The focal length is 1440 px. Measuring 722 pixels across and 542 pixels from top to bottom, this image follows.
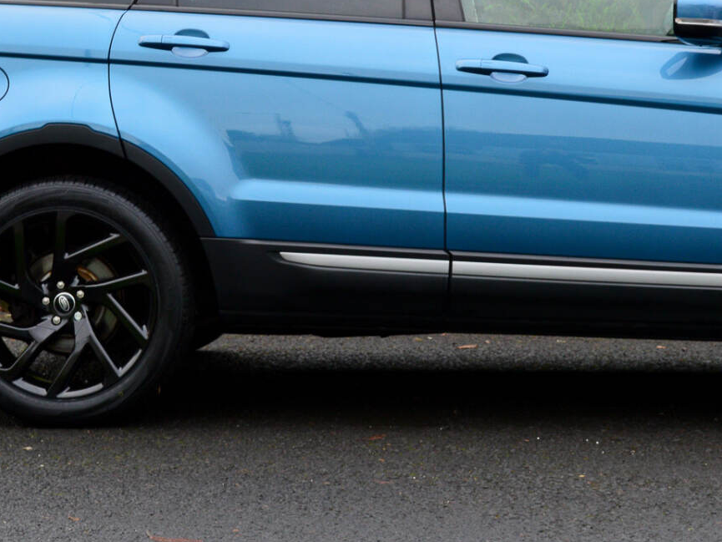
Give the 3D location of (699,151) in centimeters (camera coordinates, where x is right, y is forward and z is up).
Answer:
(113, 471, 40)

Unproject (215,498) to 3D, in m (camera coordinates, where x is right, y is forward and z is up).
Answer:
(-0.43, 4.49, -0.69)

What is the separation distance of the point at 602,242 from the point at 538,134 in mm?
423

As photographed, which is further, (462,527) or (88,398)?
(88,398)

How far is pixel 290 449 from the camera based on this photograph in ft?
16.5

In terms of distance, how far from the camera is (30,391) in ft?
17.4

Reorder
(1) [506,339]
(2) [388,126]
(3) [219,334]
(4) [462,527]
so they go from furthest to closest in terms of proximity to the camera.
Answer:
(1) [506,339] → (3) [219,334] → (2) [388,126] → (4) [462,527]

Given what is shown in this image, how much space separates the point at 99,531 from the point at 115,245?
1241 mm

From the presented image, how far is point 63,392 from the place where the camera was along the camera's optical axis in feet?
17.4

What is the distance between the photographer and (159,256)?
5.08 metres

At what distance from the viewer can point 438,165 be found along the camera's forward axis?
4.85m

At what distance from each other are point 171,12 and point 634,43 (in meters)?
1.63

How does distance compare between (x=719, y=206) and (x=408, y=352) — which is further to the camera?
(x=408, y=352)

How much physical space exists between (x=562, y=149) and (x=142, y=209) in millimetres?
1496

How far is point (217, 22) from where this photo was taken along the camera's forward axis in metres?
5.07

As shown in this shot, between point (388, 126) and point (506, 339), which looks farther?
point (506, 339)

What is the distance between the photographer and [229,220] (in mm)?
5007

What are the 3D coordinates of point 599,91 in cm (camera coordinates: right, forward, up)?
(80, 474, 60)

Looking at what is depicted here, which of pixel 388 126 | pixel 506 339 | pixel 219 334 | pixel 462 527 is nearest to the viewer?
pixel 462 527

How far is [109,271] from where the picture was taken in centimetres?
525

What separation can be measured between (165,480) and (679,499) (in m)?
1.62

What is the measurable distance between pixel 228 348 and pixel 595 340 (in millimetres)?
1774

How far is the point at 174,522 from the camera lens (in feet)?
14.0
